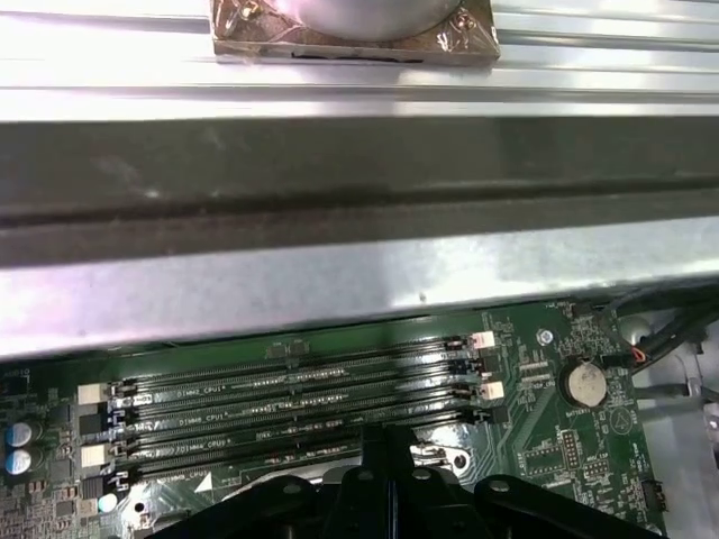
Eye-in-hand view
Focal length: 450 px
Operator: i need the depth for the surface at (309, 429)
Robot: about 17.8 centimeters
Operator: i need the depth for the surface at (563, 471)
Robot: about 19.8 centimeters
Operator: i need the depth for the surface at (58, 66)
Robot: about 20.8 centimeters
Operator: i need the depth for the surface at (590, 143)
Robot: about 4.7 centimeters
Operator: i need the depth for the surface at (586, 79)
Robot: about 27.4 centimeters
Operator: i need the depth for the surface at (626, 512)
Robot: about 20.1 centimeters
